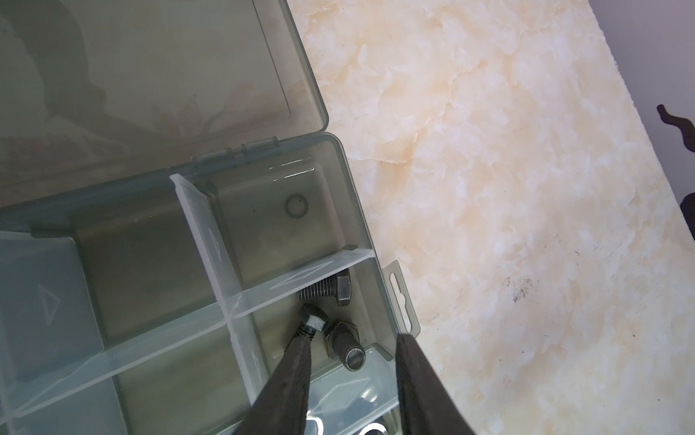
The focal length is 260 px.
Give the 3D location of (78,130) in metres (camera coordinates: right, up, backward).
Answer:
(-0.154, 0.047, -0.149)

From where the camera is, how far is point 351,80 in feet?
0.671

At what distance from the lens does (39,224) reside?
114mm

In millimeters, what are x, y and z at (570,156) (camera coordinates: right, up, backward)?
(234, 60, -273)

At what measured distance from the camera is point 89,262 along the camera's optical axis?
0.474 feet

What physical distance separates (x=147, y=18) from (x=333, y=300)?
210 millimetres

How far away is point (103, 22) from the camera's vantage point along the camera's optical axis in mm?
156

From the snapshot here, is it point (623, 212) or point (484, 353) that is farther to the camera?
point (623, 212)

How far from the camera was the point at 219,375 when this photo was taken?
0.159m

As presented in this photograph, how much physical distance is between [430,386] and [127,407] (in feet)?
0.547

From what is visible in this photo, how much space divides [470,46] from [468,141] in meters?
0.092

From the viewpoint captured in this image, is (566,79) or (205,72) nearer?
(205,72)

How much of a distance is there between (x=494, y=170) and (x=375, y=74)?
0.443 ft

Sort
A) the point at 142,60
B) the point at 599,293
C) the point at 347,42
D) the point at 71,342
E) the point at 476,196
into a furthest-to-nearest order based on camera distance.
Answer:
the point at 599,293 → the point at 476,196 → the point at 347,42 → the point at 142,60 → the point at 71,342

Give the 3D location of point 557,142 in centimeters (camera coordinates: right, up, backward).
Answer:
(21.8, 7.3, -26.9)

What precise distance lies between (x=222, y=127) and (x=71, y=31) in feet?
0.314

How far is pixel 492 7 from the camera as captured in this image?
10.31 inches

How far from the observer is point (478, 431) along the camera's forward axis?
0.688 ft

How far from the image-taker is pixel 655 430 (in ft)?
0.877

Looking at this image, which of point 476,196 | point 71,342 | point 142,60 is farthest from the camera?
point 476,196

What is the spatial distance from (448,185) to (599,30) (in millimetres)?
306

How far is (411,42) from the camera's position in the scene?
0.226 meters

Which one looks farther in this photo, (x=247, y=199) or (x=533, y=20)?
(x=533, y=20)
